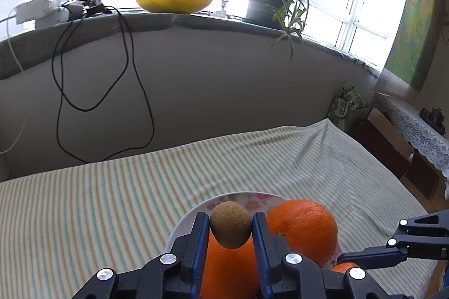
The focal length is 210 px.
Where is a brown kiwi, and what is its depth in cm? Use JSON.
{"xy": [230, 224], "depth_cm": 10.8}
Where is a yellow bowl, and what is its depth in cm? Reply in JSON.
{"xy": [172, 1], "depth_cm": 33.8}
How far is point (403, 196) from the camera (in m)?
0.321
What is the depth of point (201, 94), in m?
0.500
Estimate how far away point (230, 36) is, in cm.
43.3
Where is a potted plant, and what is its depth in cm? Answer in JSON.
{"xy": [269, 4], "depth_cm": 42.3}
